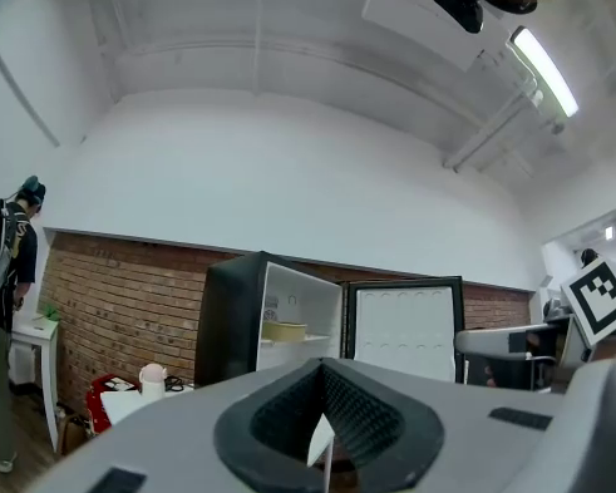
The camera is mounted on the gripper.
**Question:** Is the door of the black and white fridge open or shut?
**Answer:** The fridge door is open.

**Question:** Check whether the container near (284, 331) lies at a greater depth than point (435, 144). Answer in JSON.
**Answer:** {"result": false}

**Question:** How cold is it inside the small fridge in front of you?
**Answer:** I can't tell the temperature inside the fridge from a photo.

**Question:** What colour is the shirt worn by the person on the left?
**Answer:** The person's shirt is mostly black.

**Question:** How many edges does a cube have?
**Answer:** Twelve edges.

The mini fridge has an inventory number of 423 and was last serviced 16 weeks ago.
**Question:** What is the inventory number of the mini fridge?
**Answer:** It is 423.

